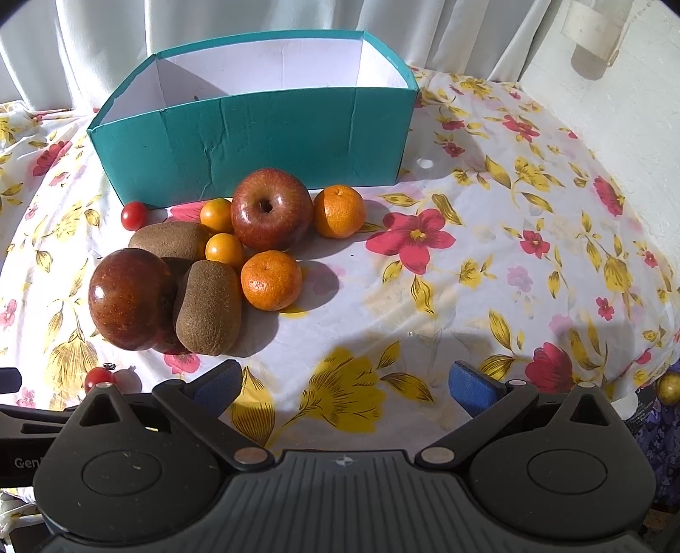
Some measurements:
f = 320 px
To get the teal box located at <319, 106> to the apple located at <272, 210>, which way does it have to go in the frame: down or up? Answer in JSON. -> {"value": "down"}
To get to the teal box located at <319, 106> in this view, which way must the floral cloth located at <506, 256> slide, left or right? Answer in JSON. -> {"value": "left"}
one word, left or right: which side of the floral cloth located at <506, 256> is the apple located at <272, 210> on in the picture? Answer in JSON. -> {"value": "left"}
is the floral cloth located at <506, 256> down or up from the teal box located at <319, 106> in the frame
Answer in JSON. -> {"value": "down"}
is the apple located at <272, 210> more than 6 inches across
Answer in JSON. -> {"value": false}
